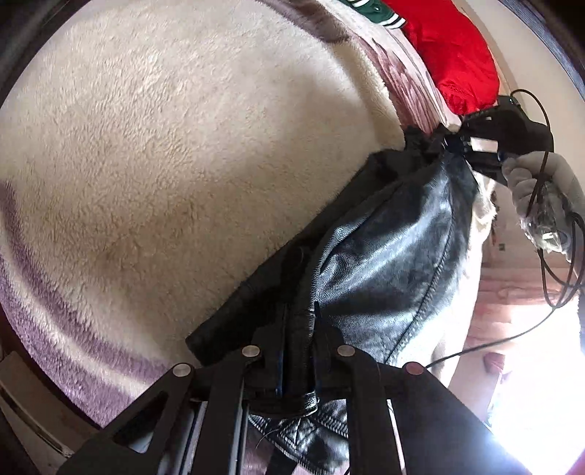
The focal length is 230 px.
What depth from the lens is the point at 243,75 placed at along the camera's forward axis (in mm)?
120

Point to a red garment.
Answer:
(453, 55)

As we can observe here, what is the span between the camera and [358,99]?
0.620ft

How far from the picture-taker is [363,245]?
130 millimetres

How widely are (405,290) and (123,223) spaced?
187mm

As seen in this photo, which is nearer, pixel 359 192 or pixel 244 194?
pixel 244 194

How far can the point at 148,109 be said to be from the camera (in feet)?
0.289

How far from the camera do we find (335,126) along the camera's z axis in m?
0.168

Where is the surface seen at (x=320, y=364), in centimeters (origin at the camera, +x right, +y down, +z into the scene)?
(1.0, 4.4, 7.3)

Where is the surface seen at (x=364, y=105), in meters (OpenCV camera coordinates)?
(0.073, -0.141, 0.194)

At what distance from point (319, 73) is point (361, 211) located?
0.132 metres

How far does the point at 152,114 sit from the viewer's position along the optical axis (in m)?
0.090

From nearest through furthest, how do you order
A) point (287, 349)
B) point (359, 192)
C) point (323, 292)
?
1. point (287, 349)
2. point (323, 292)
3. point (359, 192)

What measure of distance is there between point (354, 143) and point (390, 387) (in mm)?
182

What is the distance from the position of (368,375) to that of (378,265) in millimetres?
88

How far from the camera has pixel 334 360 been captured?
73mm

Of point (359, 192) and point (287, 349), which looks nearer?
point (287, 349)

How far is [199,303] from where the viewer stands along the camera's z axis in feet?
0.350

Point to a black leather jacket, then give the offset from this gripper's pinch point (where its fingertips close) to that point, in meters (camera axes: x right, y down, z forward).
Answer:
(384,256), offset (0.060, -0.026, 0.010)
